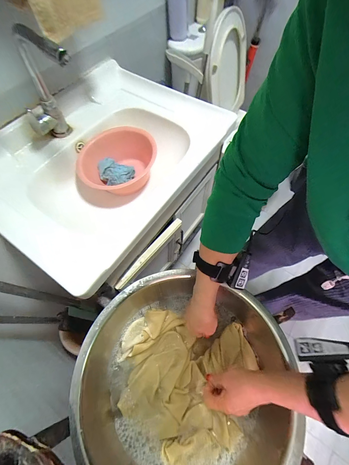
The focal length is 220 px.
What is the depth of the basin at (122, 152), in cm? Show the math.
Edge pixels: (76, 159), (155, 158)
Physical size: about 23.0 cm
Size in the image = sqrt((155 - 76)^2 + (159 - 158)^2) = 79 px
Distance = focal length * physical size / size in the image = 220 * 23.0 / 79 = 64.1 cm
